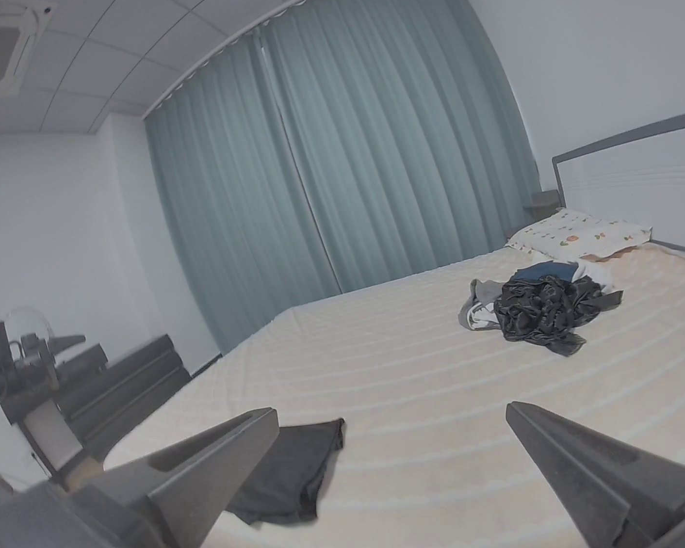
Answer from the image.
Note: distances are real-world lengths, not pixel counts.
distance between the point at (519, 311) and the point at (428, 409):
32cm
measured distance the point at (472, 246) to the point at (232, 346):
249cm
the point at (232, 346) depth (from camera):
256cm
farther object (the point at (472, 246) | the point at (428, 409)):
the point at (472, 246)
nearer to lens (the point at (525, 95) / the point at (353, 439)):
the point at (353, 439)
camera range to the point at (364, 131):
169cm
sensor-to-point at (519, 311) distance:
49cm
